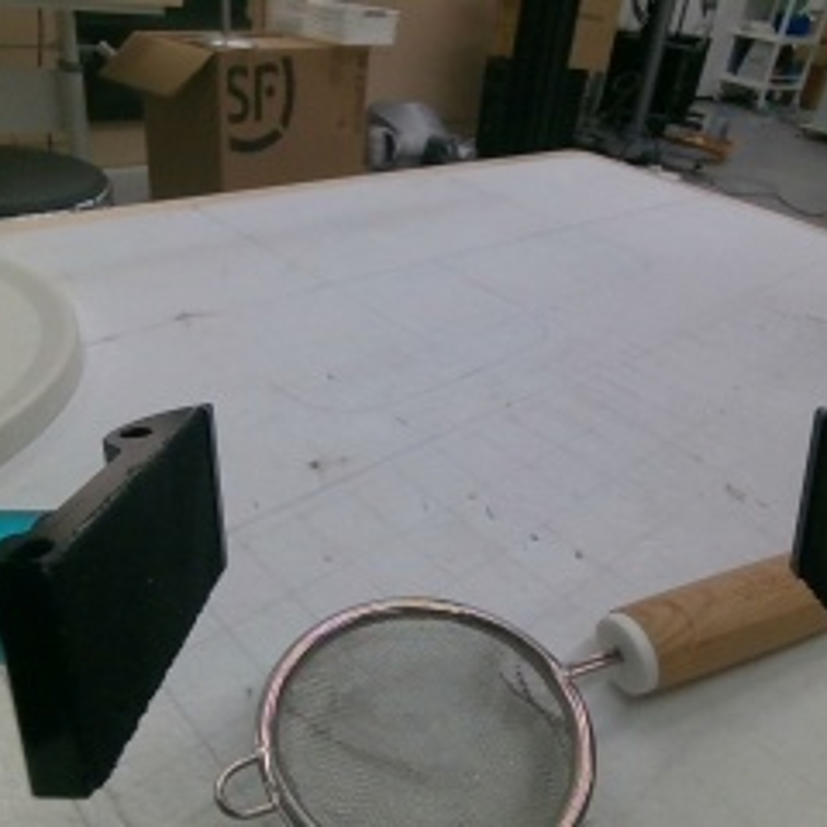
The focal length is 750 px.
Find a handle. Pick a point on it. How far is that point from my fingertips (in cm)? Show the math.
Where the fingertips would meet: pixel (501, 463), depth ≈ 11.4 cm
Handle: pixel (735, 615), depth ≈ 19.1 cm
Ahead = object depth − fingertip depth = 19.1 − 11.4 = 7.7 cm
Right of the fingertips ≈ 6.6 cm
Down from the fingertips ≈ 4.4 cm
Distance = √(ahead² + right² + down²) = √(7.7² + 6.6² + 4.4²) = 11.1 cm
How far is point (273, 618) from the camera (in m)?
0.193
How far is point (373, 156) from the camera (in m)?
2.483
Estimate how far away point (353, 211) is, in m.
0.476
